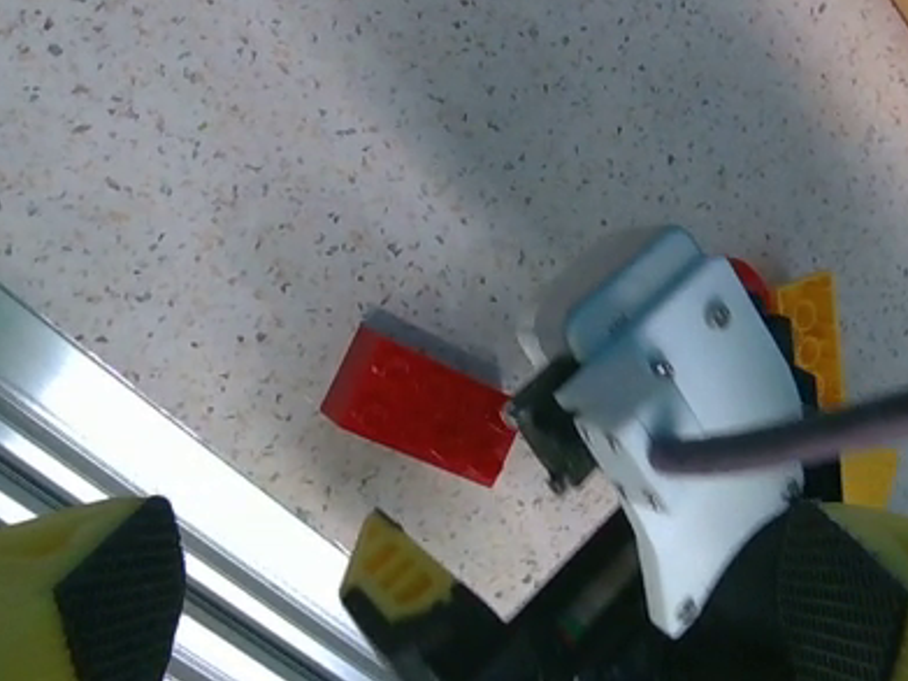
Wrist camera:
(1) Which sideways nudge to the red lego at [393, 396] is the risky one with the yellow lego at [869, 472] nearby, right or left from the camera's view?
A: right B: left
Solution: A: right
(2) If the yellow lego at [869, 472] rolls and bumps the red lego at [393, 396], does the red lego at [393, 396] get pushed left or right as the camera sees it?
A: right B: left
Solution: B: left
